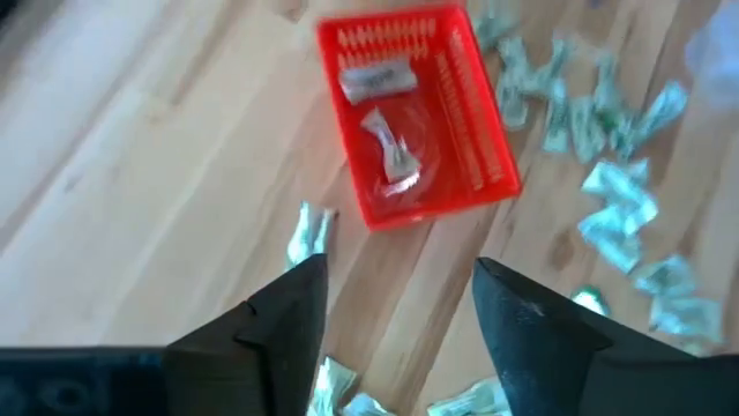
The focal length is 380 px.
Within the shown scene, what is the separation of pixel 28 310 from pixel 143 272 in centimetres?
7.6

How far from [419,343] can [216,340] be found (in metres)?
0.246

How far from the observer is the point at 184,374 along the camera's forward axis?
3.9cm

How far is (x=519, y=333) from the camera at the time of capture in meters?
0.082

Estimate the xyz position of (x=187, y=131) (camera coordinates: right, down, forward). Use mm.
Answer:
(-143, -62, 288)

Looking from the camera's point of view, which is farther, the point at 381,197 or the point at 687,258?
the point at 687,258

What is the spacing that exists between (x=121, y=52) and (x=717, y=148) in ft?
1.753

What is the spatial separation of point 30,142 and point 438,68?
31.3cm

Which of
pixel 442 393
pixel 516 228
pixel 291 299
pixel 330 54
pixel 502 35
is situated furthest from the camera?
pixel 502 35

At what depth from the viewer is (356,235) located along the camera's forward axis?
292mm

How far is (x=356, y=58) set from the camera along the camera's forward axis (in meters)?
0.298

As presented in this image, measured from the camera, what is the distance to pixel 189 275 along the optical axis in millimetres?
271

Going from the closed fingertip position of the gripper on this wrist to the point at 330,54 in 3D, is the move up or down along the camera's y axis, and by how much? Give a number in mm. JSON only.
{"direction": "up", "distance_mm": 128}

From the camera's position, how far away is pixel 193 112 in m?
0.291

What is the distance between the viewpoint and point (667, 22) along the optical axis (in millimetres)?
374

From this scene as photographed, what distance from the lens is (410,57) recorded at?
0.310m

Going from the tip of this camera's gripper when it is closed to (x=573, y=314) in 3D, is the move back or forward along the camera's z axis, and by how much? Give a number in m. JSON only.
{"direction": "back", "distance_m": 0.038}

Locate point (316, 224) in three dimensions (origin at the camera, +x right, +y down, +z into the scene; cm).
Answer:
(-4.2, 1.0, 28.7)

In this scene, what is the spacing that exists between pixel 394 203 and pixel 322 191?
57 millimetres

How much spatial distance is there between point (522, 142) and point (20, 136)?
39.2 centimetres

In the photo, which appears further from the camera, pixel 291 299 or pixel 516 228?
pixel 516 228

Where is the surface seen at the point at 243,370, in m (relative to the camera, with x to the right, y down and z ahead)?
(-0.018, 0.023, 0.053)

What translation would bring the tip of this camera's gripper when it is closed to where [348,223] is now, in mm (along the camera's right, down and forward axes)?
(-29, -10, 183)

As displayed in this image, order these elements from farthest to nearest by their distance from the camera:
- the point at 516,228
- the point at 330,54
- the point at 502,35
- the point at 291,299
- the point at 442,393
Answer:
the point at 502,35 → the point at 516,228 → the point at 442,393 → the point at 330,54 → the point at 291,299

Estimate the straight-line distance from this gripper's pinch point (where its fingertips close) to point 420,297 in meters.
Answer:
0.190

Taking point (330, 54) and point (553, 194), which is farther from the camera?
point (553, 194)

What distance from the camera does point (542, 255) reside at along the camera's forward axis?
0.311 metres
